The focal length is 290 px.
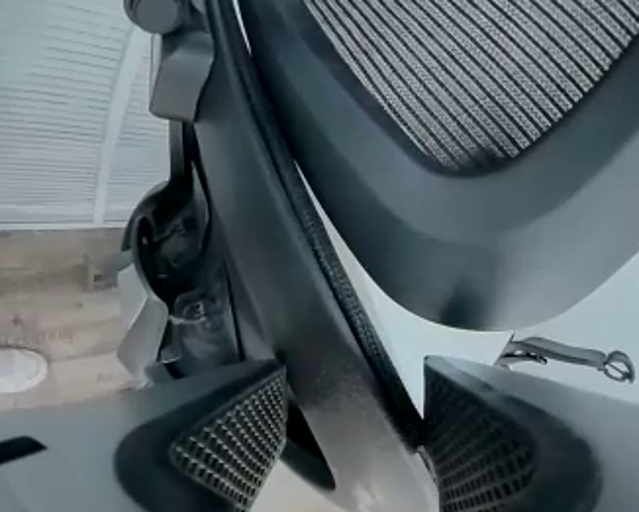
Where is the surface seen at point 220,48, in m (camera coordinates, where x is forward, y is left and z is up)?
(0.107, 0.045, 0.087)

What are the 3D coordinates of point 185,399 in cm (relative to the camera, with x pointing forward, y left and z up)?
(8.3, 4.0, -4.2)

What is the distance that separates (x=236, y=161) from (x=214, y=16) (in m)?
0.07

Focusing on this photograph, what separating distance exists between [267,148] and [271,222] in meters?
0.03

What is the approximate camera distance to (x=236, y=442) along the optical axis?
9.1cm

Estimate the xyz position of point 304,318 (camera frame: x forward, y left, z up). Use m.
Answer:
(0.111, 0.006, -0.023)

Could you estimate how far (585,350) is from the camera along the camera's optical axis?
1271 mm

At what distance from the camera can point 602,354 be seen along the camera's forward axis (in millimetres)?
1177

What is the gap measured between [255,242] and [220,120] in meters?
0.05

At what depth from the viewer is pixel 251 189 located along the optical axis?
0.11m

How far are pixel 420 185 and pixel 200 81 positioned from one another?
0.343ft

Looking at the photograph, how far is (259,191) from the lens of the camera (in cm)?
11.0

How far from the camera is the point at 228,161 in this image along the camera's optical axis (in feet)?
0.38

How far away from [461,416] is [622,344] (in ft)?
6.67

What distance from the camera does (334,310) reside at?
10.4 cm

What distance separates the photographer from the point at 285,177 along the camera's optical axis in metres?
0.11

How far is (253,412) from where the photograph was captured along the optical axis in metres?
0.10
